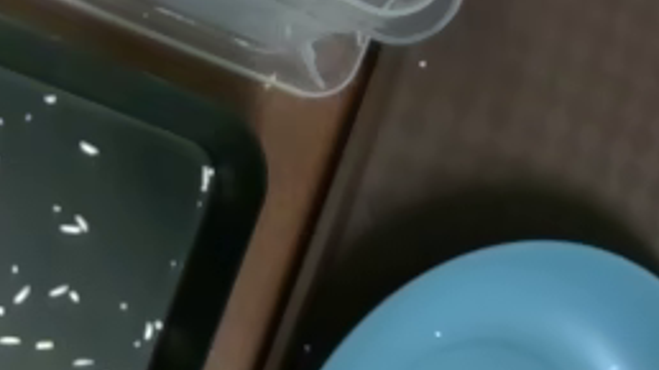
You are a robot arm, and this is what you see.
The depth at point (169, 297) is 298 mm.
The Euclidean distance from point (504, 241) to point (169, 297) measures 138 mm.
From the lens, point (340, 327) is about 316 mm away.
